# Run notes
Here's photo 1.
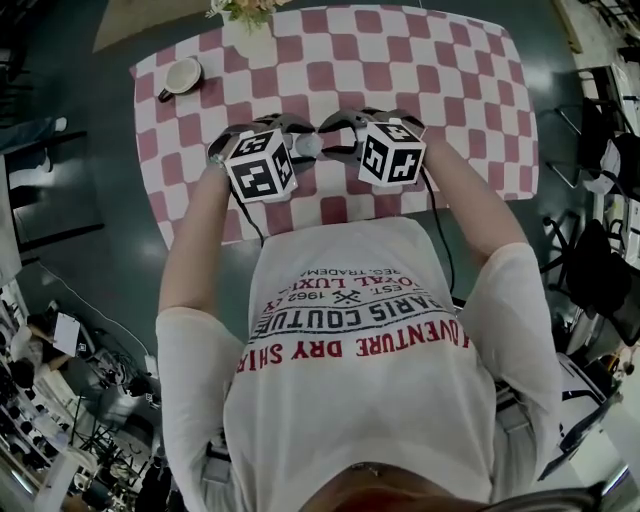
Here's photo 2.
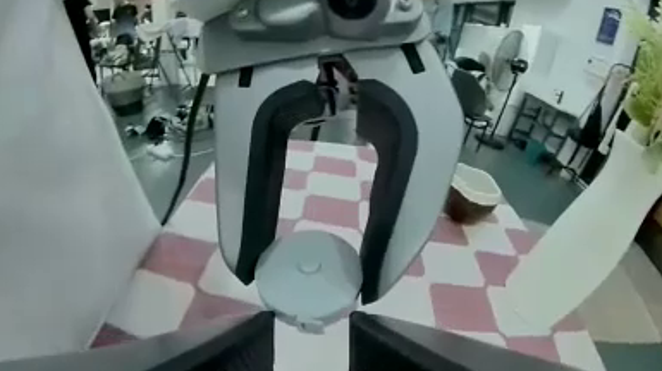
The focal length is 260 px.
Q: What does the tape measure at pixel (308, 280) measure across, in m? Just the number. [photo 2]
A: 0.049
